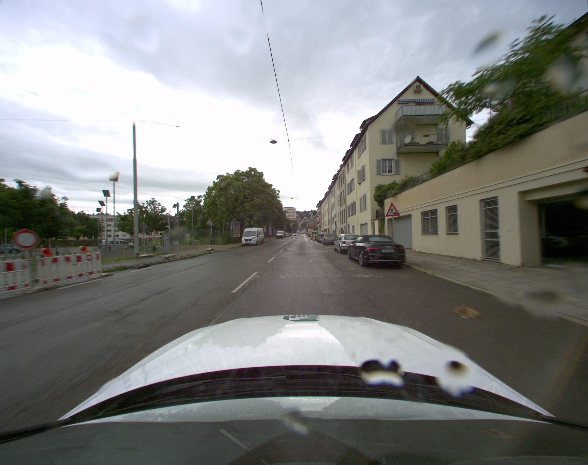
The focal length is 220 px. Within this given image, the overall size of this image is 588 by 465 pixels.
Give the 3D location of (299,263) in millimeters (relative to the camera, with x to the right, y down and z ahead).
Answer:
(71, 1557, 10807)

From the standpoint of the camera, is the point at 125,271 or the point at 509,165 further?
the point at 125,271

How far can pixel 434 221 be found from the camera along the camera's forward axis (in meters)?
14.2

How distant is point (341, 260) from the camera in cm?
1179

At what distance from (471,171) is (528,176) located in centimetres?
249

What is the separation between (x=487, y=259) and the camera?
28.9 feet

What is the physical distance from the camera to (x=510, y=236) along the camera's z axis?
7852mm

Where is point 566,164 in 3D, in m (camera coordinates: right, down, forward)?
(7.46, -1.82, 6.11)

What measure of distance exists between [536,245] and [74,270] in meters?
18.3

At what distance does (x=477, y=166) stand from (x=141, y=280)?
13870mm

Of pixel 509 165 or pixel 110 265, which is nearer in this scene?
pixel 509 165

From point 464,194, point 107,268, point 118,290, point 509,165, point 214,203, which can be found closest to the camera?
point 118,290

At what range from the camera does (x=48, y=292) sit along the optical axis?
687cm

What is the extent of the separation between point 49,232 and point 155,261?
1479cm

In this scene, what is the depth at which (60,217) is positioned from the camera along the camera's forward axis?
50.1 ft

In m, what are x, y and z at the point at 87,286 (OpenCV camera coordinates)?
(-6.97, 1.82, 7.27)

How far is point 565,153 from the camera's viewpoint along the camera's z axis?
618 centimetres

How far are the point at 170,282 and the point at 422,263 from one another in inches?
383

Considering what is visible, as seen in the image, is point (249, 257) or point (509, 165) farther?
point (249, 257)

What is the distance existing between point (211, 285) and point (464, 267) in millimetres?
8838

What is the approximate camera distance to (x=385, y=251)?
9.00 meters

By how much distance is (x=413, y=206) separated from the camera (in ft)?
47.9

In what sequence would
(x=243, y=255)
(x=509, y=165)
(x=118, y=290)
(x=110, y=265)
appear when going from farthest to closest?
(x=243, y=255), (x=110, y=265), (x=509, y=165), (x=118, y=290)
